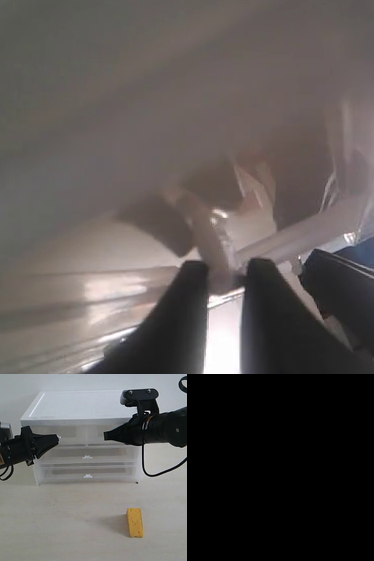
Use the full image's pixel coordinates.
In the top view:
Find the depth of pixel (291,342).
3.1 inches.
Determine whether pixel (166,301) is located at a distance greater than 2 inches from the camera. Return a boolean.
True
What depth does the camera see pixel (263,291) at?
3.9 inches.
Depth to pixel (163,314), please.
3.5 inches.
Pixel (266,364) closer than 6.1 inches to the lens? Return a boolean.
True
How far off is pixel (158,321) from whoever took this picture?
3.4 inches.
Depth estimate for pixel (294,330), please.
3.3 inches.
